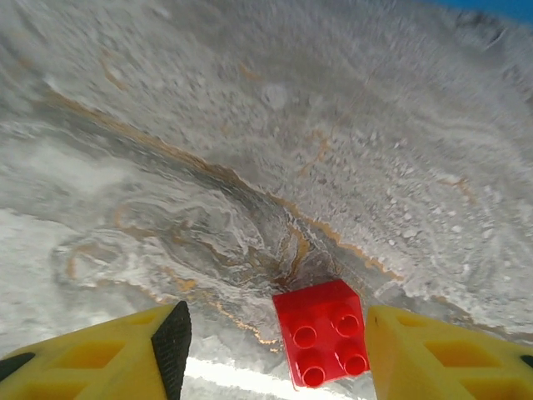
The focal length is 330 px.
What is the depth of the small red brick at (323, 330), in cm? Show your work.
Physical size: about 3.6 cm
Opposite edges: (313, 286), (335, 379)
Size in the image = sqrt((335 - 313)^2 + (379 - 286)^2) = 96 px
Distance = focal length * physical size / size in the image = 330 * 3.6 / 96 = 12.4 cm
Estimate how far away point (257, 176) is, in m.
0.133
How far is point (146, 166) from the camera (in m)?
0.128
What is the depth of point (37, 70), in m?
0.120
